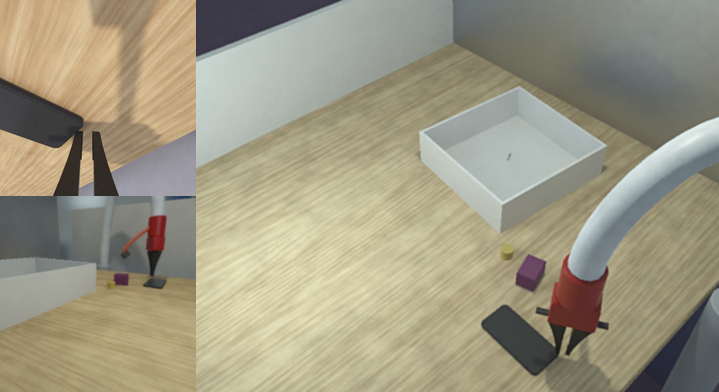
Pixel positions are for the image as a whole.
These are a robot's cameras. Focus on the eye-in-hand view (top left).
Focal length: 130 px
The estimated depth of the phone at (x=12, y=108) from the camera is 12.1 cm.
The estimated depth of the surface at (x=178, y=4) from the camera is 8.1 cm.
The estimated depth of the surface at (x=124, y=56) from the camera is 10.0 cm.
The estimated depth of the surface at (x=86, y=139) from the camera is 17.2 cm.
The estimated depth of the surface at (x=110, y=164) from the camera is 22.0 cm.
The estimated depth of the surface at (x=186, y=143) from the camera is 33.0 cm.
